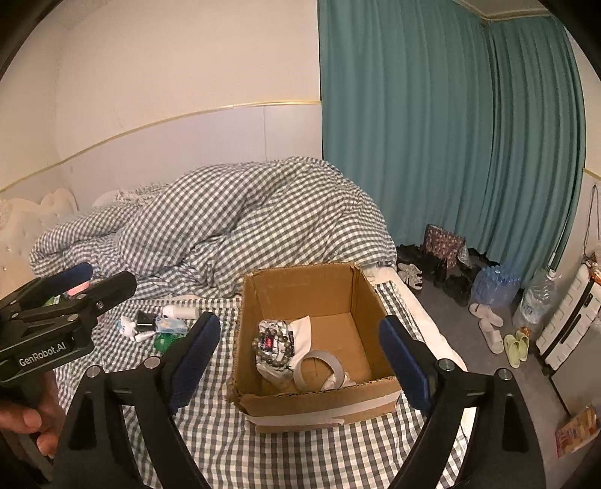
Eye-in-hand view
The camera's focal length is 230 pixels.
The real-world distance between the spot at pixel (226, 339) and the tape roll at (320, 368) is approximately 22.1 cm.
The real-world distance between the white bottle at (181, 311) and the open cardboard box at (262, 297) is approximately 23.4 cm.
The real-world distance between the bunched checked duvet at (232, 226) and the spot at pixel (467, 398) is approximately 59.3 cm.
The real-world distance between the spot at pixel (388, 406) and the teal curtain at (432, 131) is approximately 173.6 cm.
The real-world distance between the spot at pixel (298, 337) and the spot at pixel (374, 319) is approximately 14.0 cm.
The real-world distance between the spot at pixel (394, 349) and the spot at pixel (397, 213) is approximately 174.7 cm.
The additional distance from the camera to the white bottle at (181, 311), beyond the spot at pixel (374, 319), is 15.6 cm.
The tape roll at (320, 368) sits 40.7 cm from the camera.
